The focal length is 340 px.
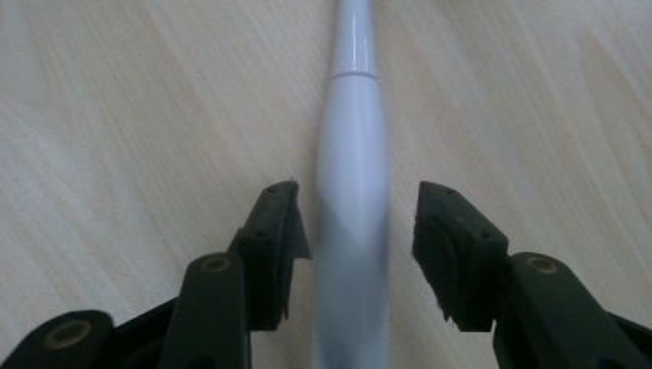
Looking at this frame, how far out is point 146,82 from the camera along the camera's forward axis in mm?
122

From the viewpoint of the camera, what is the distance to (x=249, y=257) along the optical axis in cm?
7.0

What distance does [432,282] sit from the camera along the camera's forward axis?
8.5 cm

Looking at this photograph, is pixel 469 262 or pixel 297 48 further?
pixel 297 48

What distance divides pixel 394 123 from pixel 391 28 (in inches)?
1.51

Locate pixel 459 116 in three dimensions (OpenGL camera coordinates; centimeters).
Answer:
(5.4, 2.7, -13.4)

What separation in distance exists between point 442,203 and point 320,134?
2.23 inches

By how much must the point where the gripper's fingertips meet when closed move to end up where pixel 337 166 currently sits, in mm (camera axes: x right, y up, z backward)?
(-5, 13, -3)

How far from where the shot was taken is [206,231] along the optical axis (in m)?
0.122

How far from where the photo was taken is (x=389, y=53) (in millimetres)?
132

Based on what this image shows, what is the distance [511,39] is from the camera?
0.452 feet

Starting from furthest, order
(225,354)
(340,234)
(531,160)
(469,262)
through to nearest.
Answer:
(531,160)
(340,234)
(469,262)
(225,354)

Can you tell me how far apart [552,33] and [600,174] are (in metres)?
0.063

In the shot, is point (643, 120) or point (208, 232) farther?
point (643, 120)

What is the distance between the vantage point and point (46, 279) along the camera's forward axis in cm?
11.6

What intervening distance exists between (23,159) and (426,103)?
149 millimetres

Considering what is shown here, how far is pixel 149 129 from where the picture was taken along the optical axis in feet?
0.398

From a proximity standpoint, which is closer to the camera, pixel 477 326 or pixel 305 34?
pixel 477 326

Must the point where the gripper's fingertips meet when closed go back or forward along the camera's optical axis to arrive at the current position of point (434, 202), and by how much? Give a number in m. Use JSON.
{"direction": "back", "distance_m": 0.027}

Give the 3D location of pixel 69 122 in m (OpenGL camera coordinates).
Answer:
(-0.091, 0.022, -0.118)

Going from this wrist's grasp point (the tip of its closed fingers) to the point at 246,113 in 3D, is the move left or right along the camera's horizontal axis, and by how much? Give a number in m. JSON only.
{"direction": "left", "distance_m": 0.038}

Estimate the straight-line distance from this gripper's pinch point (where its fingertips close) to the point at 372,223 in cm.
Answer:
1.0

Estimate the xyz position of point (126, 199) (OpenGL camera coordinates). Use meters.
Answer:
(-0.071, -0.005, -0.120)

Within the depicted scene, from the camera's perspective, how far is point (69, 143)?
118mm

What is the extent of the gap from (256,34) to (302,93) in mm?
28

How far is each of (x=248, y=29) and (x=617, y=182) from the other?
16.4 centimetres

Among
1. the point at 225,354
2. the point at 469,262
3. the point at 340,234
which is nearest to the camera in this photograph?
the point at 225,354
